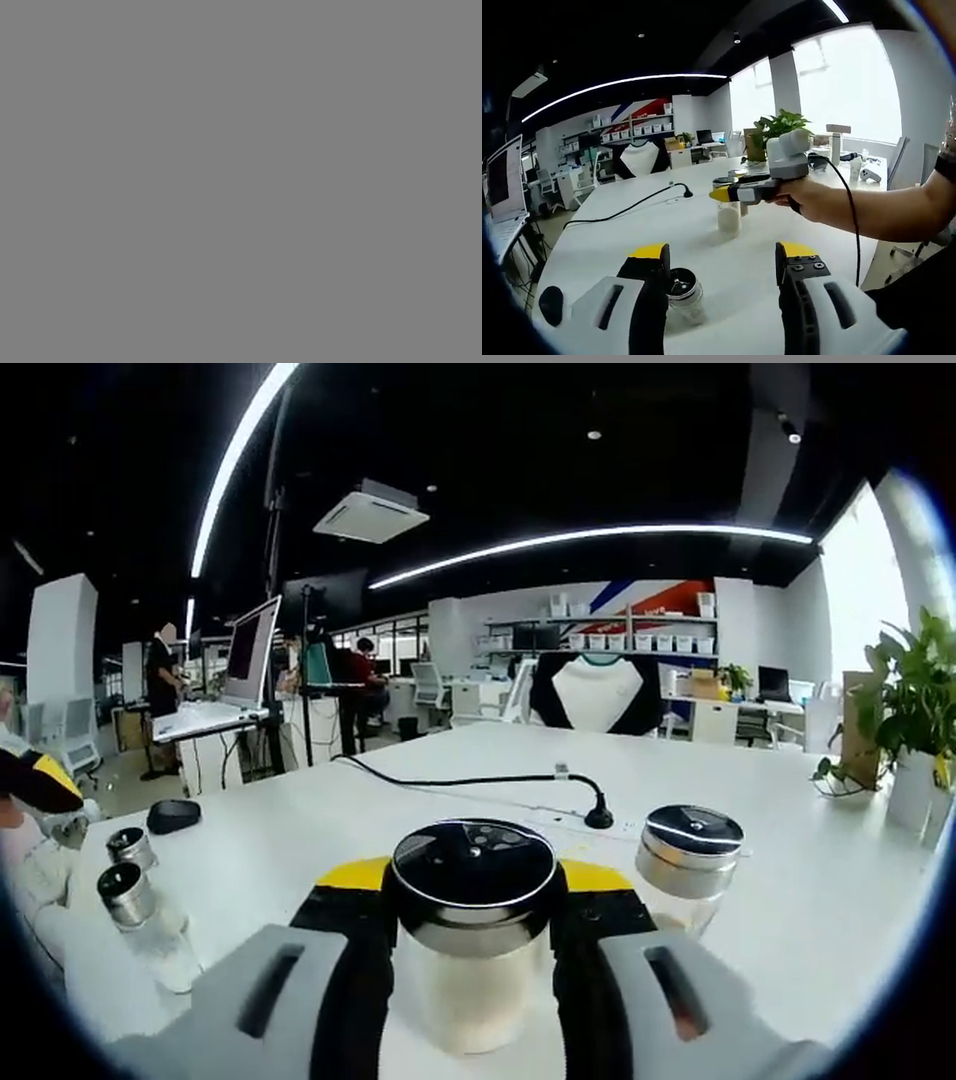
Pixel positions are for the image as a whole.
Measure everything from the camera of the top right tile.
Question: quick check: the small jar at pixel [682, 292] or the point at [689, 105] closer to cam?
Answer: Going with the small jar at pixel [682, 292].

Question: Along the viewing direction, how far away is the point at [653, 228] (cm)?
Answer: Its depth is about 37.9cm.

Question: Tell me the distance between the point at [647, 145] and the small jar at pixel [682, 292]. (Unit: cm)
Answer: Somewhere around 122.2cm.

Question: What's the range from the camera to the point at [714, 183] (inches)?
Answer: Depth: 12.5in.

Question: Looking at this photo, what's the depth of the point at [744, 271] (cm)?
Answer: It's about 23.3cm away.

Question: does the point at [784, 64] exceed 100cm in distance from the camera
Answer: Yes.

